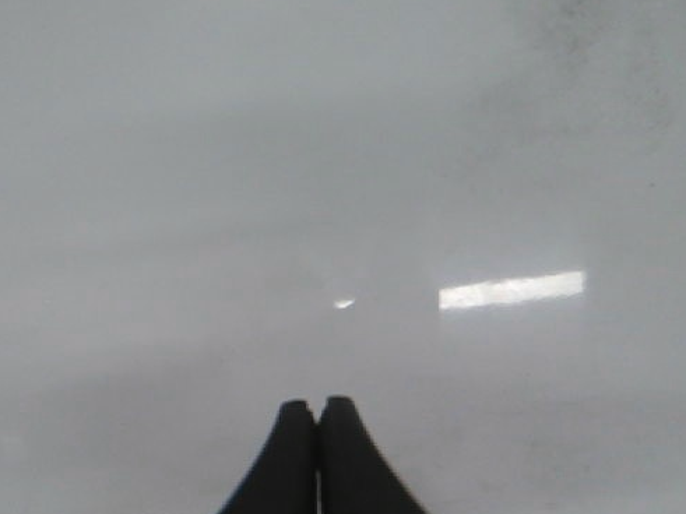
Q1. I want to know how far pixel x=676, y=200 is from the camera. [millimetres] Roughly is fine. Reply in plain English.
A1. Along the camera's viewing axis, pixel x=676, y=200 is 204 millimeters out.

Q2. How much distance separates the camera from pixel x=595, y=56? [millimetres] Roughly is fine. Reply in plain English.
A2. Measured from the camera, pixel x=595, y=56 is 204 millimeters away.

Q3. What's the range from the camera to pixel x=588, y=38? [millimetres] Roughly is fine. Reply in plain English.
A3. The camera sees pixel x=588, y=38 at a depth of 204 millimeters.

Q4. Is pixel x=210, y=215 more distant from the camera than 300 millimeters? Write 1 for yes and 0 for no.
A4. 0

Q5. Work out how far pixel x=25, y=173 is from the camera's viewpoint. [millimetres] Roughly is fine. Reply in plain English.
A5. Measured from the camera, pixel x=25, y=173 is 219 millimeters away.

